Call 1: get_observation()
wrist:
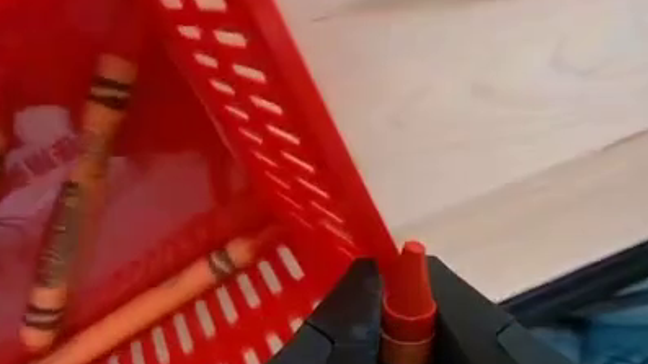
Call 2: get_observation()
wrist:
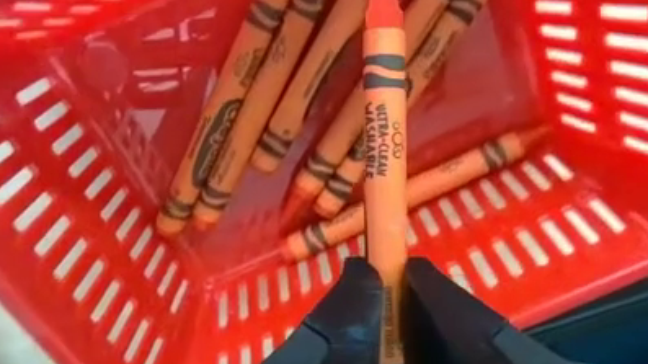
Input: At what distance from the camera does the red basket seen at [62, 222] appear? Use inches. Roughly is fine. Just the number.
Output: 5
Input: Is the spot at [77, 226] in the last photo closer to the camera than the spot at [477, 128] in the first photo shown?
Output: yes
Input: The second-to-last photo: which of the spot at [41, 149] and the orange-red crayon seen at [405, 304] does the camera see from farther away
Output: spot at [41, 149]
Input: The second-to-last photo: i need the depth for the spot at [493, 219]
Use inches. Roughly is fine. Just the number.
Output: 7
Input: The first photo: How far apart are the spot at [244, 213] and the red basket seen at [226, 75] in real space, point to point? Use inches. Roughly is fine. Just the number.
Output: 2
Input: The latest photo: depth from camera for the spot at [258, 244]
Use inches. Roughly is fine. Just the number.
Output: 7
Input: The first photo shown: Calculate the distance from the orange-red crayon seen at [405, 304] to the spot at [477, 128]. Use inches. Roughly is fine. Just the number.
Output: 4
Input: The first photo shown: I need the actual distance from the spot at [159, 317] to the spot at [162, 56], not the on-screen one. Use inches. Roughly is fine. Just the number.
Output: 3
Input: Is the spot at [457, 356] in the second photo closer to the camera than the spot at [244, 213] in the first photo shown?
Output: yes
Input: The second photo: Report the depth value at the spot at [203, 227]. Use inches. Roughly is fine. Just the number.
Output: 6
